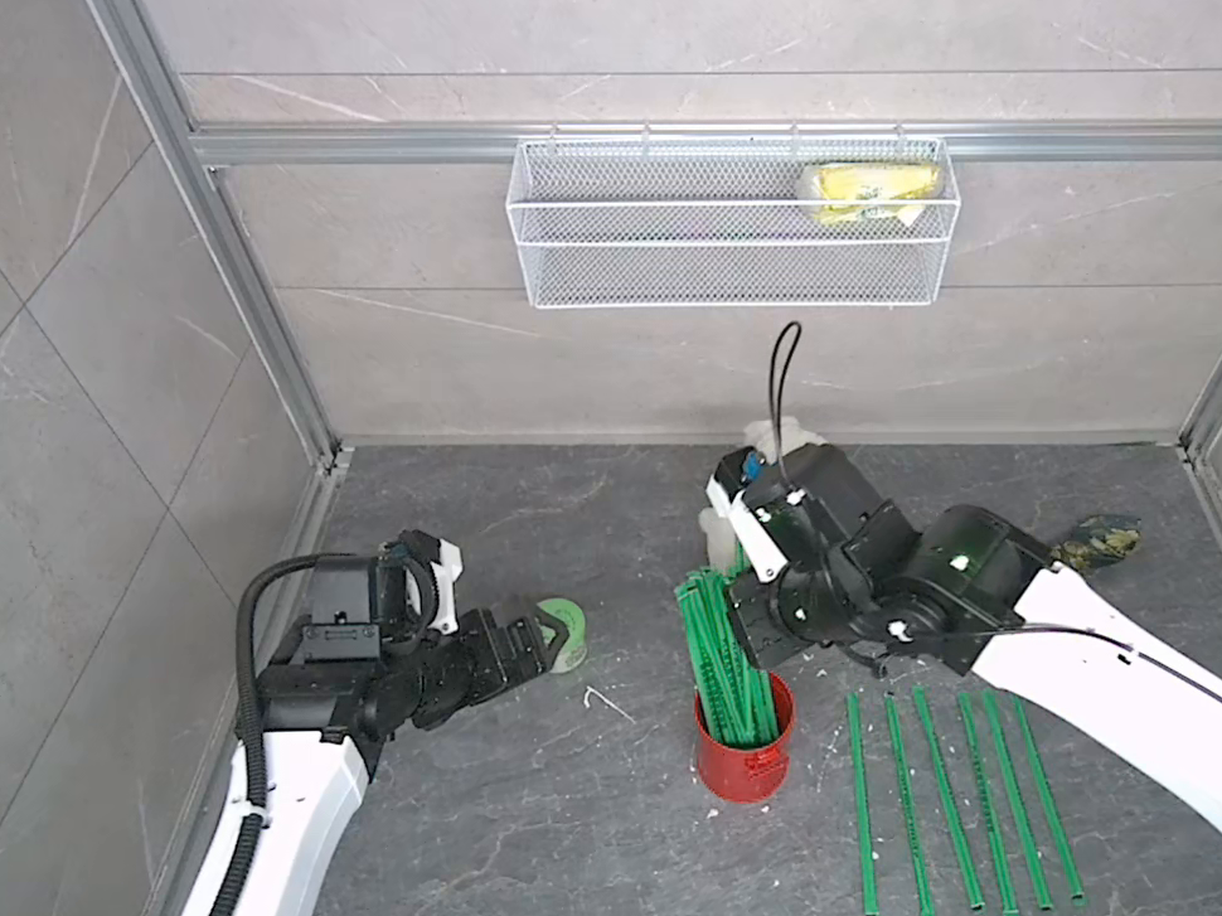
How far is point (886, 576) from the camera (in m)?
0.53
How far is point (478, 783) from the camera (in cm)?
93.1
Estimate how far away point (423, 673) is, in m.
0.66
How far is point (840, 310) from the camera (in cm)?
110.5
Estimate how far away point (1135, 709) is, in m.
0.46
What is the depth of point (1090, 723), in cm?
48.5
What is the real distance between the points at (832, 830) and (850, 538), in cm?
47.3
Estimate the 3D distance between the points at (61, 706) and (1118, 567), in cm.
109.0
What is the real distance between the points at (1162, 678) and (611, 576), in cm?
72.2
